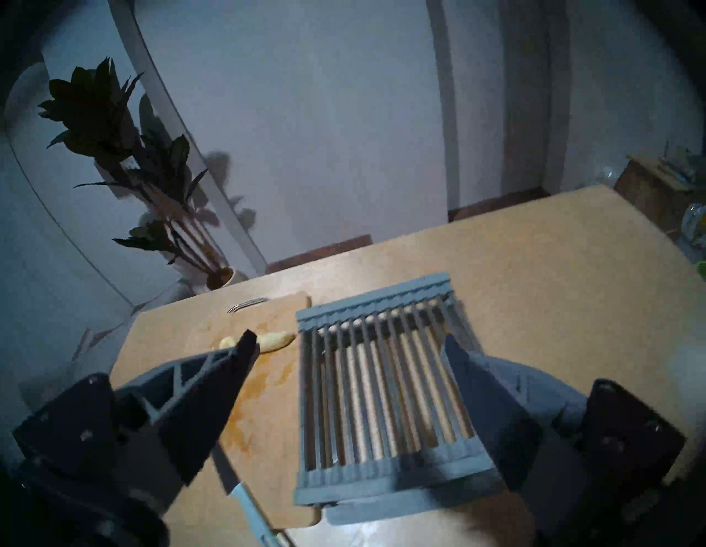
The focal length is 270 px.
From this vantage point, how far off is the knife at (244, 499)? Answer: 27.8 centimetres.
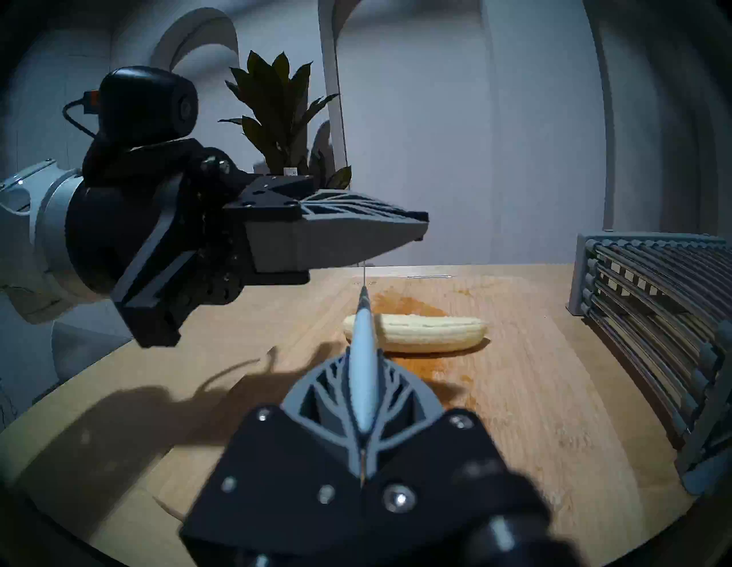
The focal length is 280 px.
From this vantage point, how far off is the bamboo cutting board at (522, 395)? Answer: 16.8 centimetres.
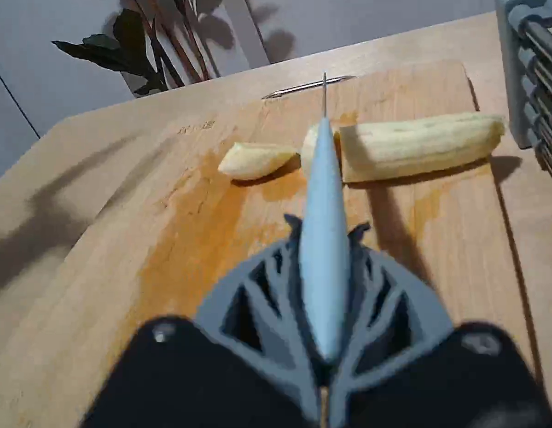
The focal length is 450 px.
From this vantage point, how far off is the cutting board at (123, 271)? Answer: 26.5 centimetres.
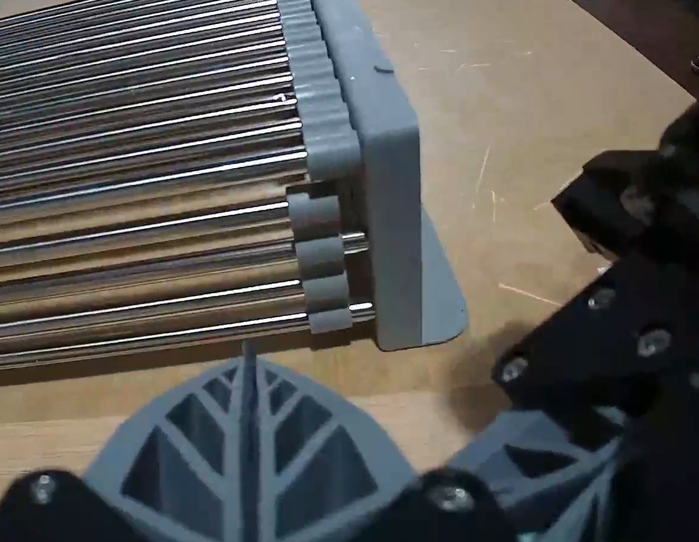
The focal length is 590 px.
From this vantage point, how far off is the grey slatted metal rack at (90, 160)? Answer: 16.8 centimetres.
